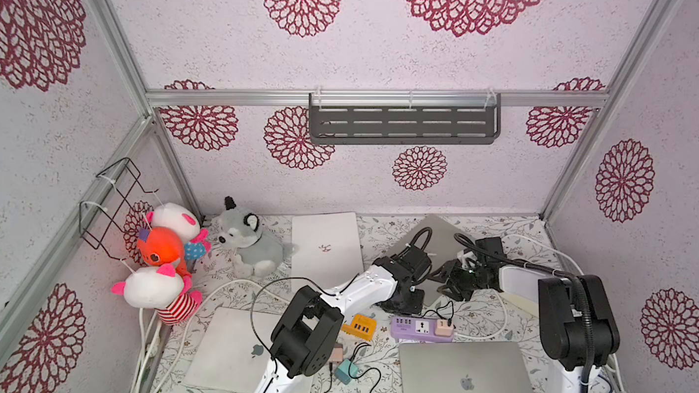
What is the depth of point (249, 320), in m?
0.594
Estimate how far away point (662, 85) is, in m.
0.812
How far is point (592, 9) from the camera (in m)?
0.809
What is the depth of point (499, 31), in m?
0.843
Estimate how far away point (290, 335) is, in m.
0.617
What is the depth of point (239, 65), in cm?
89.5
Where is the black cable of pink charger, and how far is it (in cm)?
(331, 367), 90.1 cm
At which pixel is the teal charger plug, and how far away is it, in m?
(347, 371), 0.866 m
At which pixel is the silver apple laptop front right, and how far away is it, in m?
(449, 387), 0.865 m
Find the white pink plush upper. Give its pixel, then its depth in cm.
(176, 218), 95.6 cm
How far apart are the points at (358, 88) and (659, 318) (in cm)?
89.4
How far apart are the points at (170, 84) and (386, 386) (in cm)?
92.1
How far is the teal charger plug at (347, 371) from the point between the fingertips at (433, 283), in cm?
34.7
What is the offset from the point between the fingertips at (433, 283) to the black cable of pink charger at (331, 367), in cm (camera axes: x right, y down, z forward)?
-27.6, 19.5, -13.1
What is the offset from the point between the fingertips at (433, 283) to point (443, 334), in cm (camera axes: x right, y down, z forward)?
0.5, 12.0, -10.8
